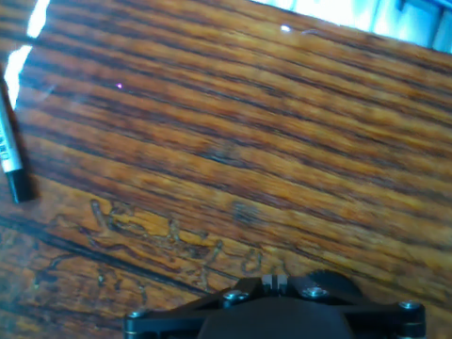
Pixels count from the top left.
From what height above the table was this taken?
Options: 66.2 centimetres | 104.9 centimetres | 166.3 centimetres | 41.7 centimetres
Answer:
41.7 centimetres
